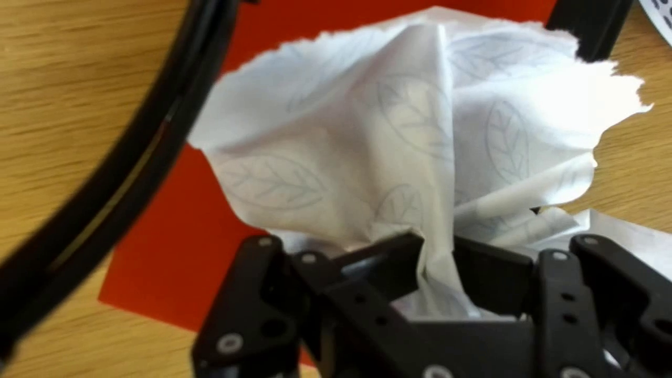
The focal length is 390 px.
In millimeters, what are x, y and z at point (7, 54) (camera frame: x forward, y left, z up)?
(170, 146, 60)

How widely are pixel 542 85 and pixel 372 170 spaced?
7.4 centimetres

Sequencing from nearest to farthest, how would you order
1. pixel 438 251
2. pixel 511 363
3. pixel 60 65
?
pixel 511 363, pixel 438 251, pixel 60 65

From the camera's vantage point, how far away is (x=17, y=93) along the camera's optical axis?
0.173m

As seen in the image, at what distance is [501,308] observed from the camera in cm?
12.8

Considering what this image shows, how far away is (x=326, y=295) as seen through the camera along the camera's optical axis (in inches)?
3.65

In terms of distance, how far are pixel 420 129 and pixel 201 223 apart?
0.090 m

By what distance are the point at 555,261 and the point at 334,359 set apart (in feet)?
0.221

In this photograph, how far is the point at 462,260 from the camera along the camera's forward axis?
0.438 ft

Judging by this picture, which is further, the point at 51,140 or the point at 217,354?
the point at 51,140

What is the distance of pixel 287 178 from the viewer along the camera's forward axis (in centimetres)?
14.5

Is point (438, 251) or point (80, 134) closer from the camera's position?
point (438, 251)

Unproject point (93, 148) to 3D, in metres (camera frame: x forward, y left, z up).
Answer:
(0.181, 0.115, 0.020)

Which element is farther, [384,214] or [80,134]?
[80,134]

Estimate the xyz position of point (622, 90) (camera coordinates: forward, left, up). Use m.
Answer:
(0.151, -0.111, 0.039)

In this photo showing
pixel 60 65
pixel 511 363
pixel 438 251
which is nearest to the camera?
pixel 511 363

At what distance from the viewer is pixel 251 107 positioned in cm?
14.1

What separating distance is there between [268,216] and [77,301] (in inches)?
4.69

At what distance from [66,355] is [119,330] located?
0.091 feet

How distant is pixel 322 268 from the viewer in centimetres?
11.0

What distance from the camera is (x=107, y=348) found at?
7.65 inches

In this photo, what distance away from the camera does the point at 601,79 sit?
0.150 m
